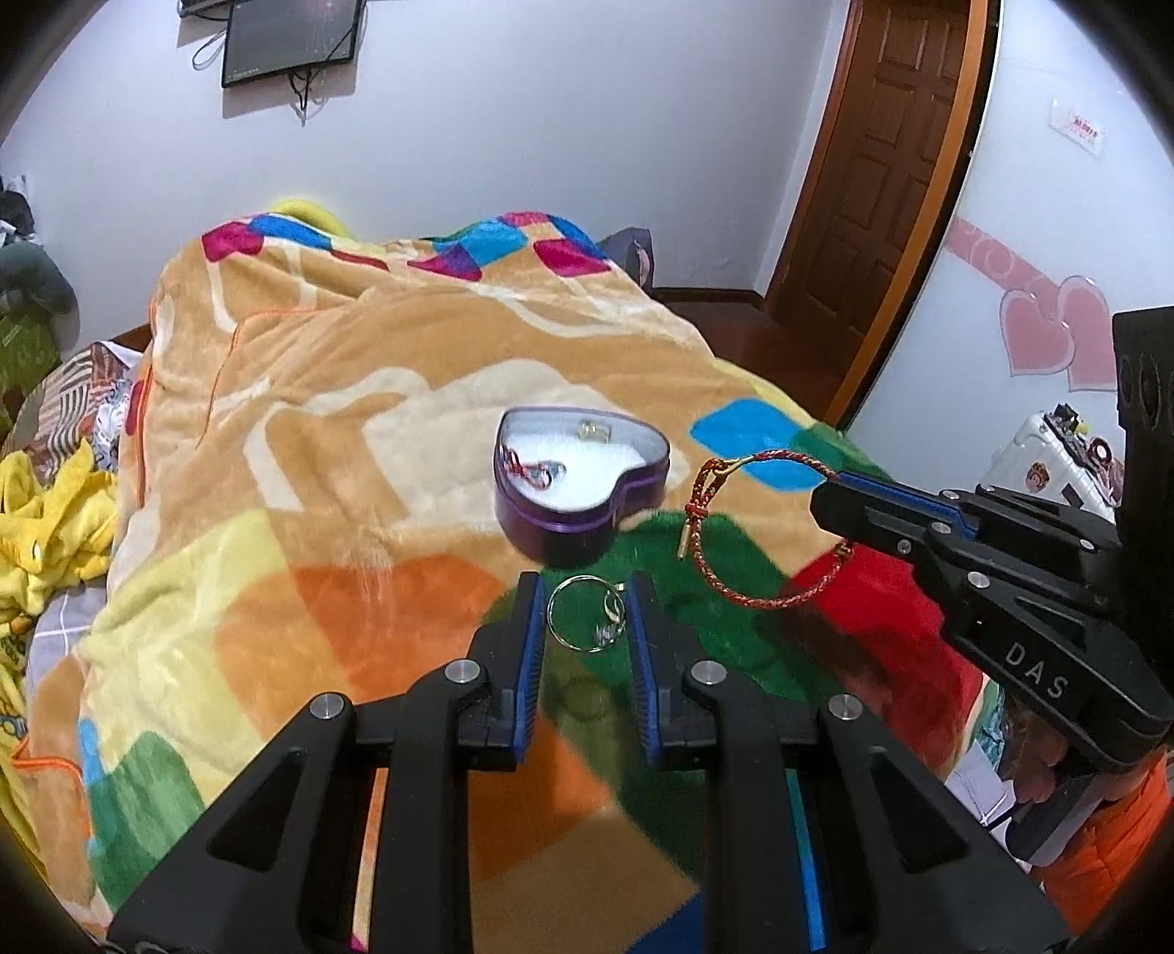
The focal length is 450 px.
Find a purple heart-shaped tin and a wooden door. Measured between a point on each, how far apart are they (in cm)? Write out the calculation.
Purple heart-shaped tin: at (579, 481), depth ≈ 23.9 cm
Wooden door: at (895, 147), depth ≈ 112.1 cm
Difference in the image plane ≈ 179.8 cm
Depth difference = 112.1 - 23.9 = 88.2 cm
Total distance = sqrt(difference in the image plane^2 + depth difference^2) = sqrt(179.8^2 + 88.2^2) = 200.3 cm
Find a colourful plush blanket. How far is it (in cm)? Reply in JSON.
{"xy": [366, 441], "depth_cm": 25.7}
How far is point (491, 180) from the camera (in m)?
1.218
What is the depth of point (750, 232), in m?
1.838
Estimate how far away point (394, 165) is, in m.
1.037
